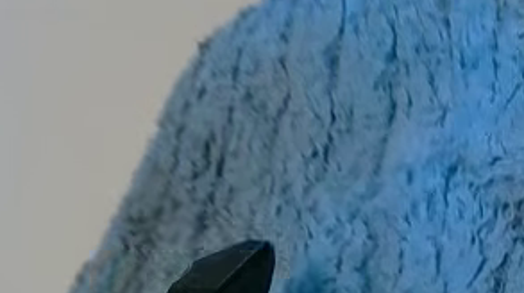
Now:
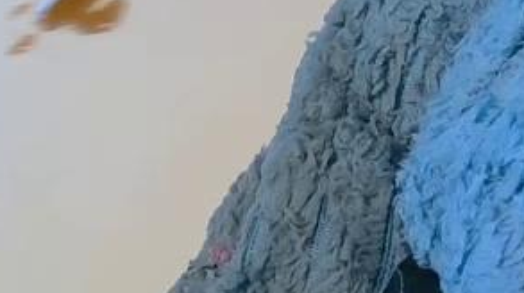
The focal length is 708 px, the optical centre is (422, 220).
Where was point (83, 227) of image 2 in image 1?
out of view
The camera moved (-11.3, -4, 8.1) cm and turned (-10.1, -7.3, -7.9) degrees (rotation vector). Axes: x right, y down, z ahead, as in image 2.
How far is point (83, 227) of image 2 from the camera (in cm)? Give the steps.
Same point in image 1: out of view, so can't triangulate
Depth by eye ~ 17.4 cm
